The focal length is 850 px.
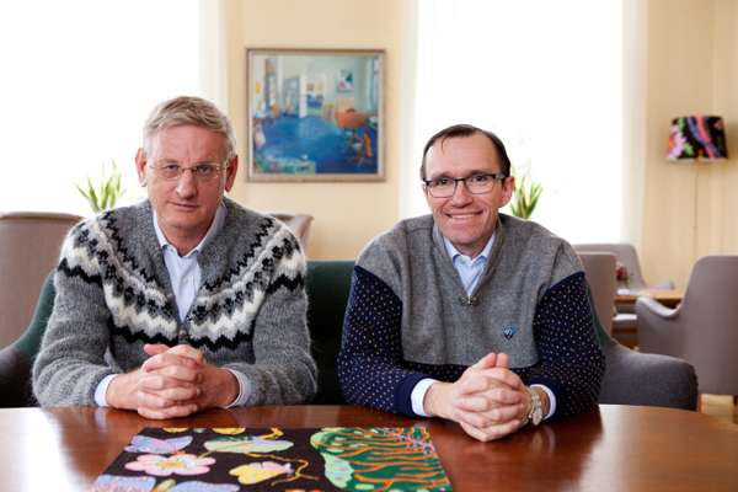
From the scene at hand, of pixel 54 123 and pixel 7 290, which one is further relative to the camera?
pixel 54 123

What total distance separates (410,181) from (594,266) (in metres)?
2.54

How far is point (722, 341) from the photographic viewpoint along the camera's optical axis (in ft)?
13.9

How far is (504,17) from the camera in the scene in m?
6.51

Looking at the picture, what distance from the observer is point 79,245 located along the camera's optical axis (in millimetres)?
1882

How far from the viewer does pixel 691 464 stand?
1169 millimetres

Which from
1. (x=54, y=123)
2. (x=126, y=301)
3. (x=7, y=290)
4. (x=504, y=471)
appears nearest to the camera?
(x=504, y=471)

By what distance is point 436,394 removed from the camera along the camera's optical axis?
1.45 m

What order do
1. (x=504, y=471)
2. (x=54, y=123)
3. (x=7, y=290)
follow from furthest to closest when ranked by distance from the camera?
(x=54, y=123), (x=7, y=290), (x=504, y=471)

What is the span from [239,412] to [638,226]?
566cm

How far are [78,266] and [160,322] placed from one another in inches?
8.5

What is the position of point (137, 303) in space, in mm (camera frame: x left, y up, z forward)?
(512, -126, 1883)

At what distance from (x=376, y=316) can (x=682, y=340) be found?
3.03m

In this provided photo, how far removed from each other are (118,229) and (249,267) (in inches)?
12.4

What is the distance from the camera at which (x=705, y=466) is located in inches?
45.6

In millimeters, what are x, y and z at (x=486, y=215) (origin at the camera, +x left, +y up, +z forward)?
(-257, 66, 1865)

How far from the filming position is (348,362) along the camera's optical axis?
173 cm

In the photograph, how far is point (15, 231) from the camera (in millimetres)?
3318

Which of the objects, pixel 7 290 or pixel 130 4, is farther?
pixel 130 4

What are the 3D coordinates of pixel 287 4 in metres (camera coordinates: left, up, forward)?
(0.60, 1.79, 6.30)

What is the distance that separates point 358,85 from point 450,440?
529 cm

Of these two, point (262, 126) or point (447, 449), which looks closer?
point (447, 449)

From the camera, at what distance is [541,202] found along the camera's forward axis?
21.5 ft
